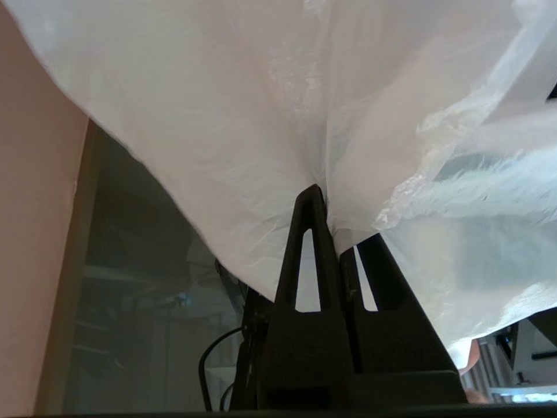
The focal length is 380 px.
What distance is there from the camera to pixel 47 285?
36.6 centimetres

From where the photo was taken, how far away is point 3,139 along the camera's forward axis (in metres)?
0.354

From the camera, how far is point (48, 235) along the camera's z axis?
1.245 ft

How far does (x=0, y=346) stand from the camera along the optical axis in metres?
0.316

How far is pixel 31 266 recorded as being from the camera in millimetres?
355

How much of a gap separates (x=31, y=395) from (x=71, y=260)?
0.123 meters

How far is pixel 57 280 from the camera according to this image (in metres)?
0.378

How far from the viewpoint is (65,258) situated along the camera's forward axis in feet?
1.279

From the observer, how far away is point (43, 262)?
368mm

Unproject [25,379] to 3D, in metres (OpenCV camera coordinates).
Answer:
(-0.216, 0.146, 0.328)

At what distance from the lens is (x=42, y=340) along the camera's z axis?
1.144 ft

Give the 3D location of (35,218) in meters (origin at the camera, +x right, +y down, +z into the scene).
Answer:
(-0.233, 0.009, 0.369)

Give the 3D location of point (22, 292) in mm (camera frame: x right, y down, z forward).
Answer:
(-228, 75, 342)
